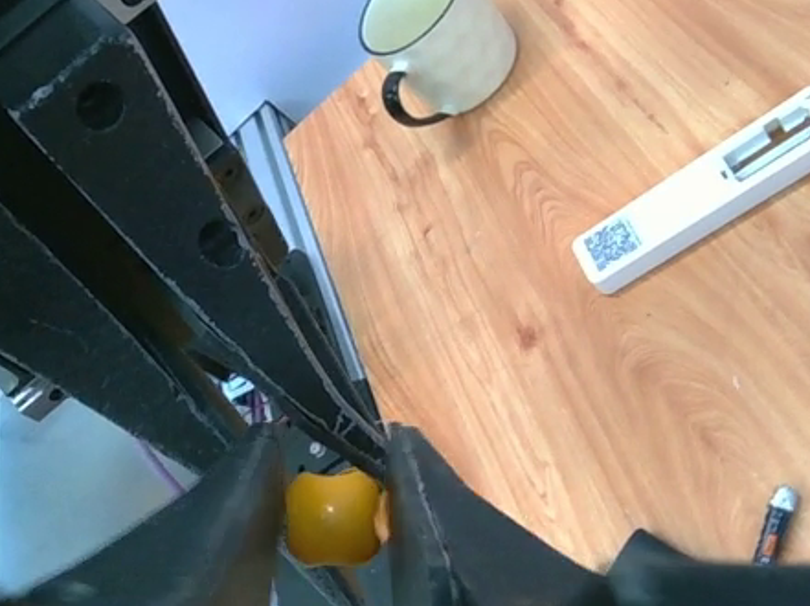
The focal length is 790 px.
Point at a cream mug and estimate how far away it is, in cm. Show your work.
Location: (436, 32)
Endpoints: (386, 69), (490, 0)
Size in the image = √((490 − 386)² + (69 − 0)²) = 125 px
True size ≈ 8.6 cm
Distance from the camera = focal length × true size ÷ size in the image = 790 × 8.6 ÷ 125 = 54.4 cm
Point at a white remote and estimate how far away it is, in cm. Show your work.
Location: (781, 147)
Endpoints: (694, 160), (732, 219)
Size in the image = √((732 − 694)² + (219 − 160)²) = 70 px
True size ≈ 3.9 cm
Distance from the camera = focal length × true size ÷ size in the image = 790 × 3.9 ÷ 70 = 44.0 cm
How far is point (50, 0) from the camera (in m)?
0.120
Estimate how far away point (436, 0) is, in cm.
54.0
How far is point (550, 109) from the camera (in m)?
0.550
